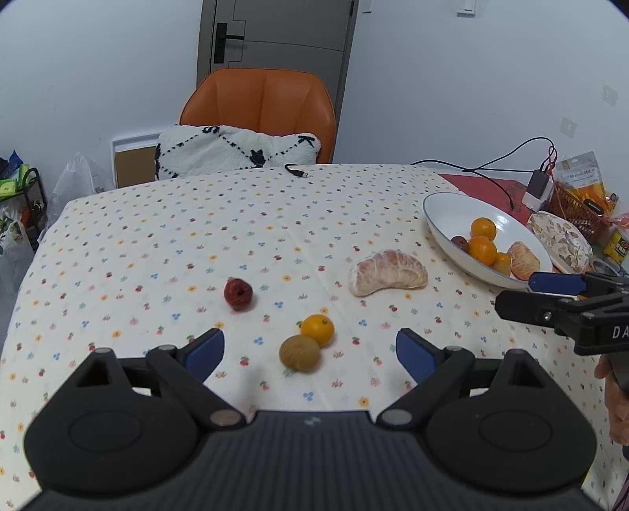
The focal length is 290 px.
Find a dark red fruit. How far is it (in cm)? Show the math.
Pixel: (239, 293)
Edge pixels: (233, 308), (242, 280)
Apparent size = √((242 − 233)² + (308 − 280)²) = 29 px
Real size ≈ 2.5 cm
Depth = focal length × real size / apparent size = 290 × 2.5 / 29 = 25.0 cm
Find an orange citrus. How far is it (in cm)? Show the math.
Pixel: (317, 327)
Edge pixels: (304, 320), (332, 336)
Apparent size = √((332 − 304)² + (336 − 320)²) = 32 px
Real size ≈ 2.4 cm
Depth = focal length × real size / apparent size = 290 × 2.4 / 32 = 21.8 cm
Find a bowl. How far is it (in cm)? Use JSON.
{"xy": [451, 213], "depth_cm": 40.1}
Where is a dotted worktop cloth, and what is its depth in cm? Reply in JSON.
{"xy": [132, 270], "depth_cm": 25.5}
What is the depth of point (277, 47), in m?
1.298
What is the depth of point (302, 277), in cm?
28.1
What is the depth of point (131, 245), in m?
0.285
